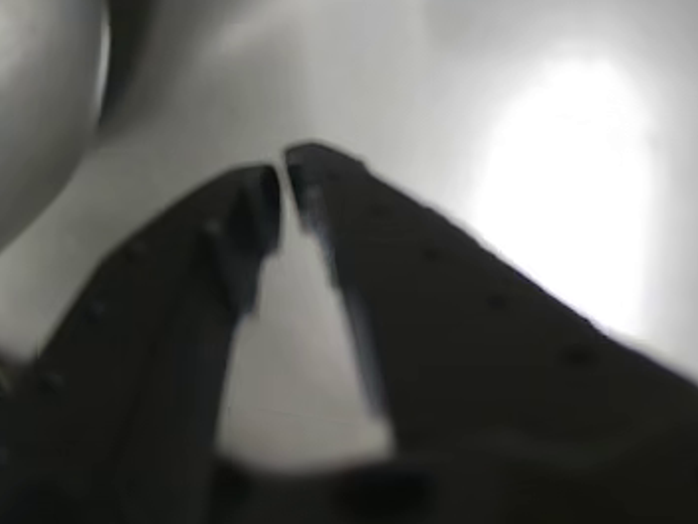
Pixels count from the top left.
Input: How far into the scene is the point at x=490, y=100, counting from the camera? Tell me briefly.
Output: About 0.145 meters.
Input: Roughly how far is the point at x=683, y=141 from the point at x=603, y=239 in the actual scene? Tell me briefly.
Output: Estimated: 0.028 meters.
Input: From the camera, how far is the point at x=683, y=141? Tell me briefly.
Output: Around 0.129 meters.
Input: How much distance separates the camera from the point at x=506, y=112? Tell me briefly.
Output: About 0.145 meters from the camera.
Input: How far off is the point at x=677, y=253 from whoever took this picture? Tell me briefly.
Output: 0.144 meters or so.
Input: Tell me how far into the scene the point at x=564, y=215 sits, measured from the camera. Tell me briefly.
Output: The point at x=564, y=215 sits about 0.153 meters away.
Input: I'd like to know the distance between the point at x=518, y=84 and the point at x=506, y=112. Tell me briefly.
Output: That's roughly 0.007 meters.
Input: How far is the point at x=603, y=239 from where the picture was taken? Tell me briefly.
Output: Somewhere near 0.151 meters.
